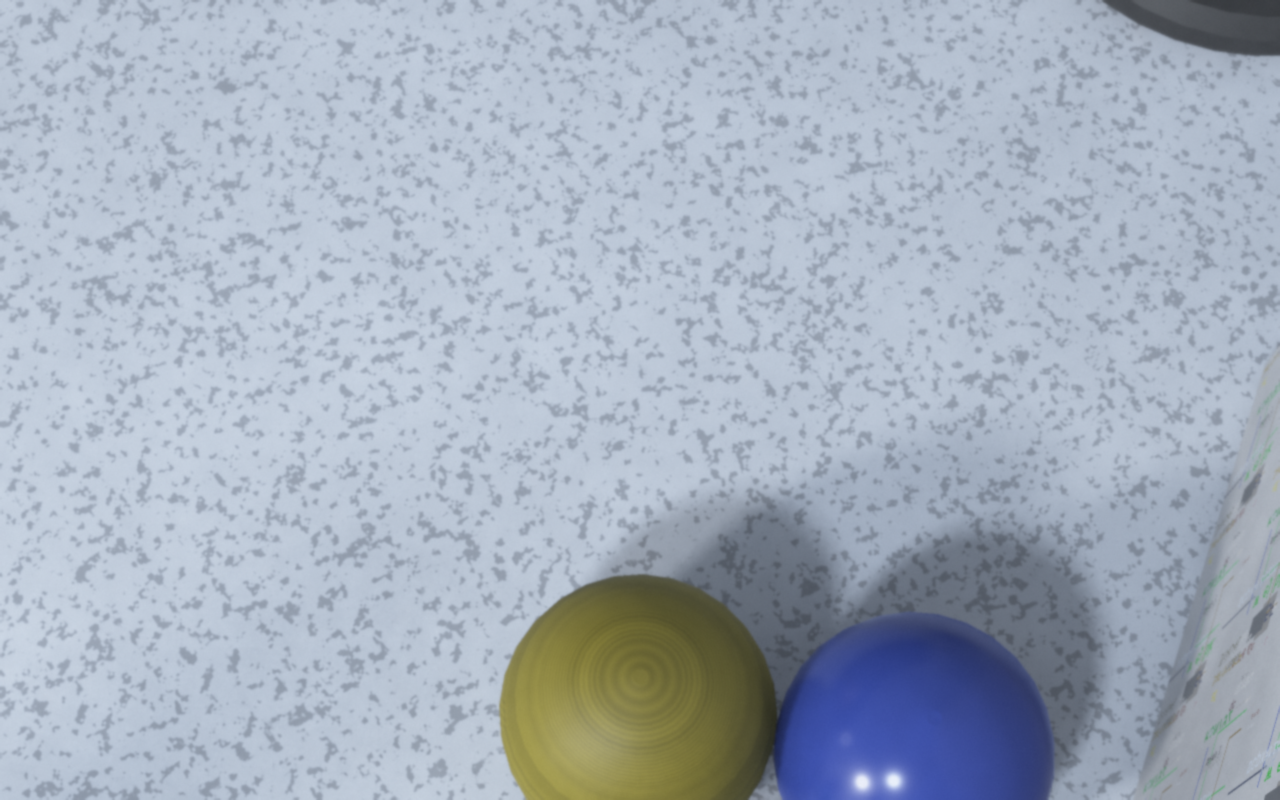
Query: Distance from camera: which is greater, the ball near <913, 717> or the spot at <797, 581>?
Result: The spot at <797, 581>
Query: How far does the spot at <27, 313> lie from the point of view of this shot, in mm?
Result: Approx. 559 millimetres
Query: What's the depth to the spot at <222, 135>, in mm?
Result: Approx. 582 millimetres
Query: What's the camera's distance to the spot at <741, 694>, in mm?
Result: Approx. 462 millimetres
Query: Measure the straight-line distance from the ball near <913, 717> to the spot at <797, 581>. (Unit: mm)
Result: Approx. 87 millimetres
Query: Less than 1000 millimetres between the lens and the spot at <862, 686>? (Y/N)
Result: Y
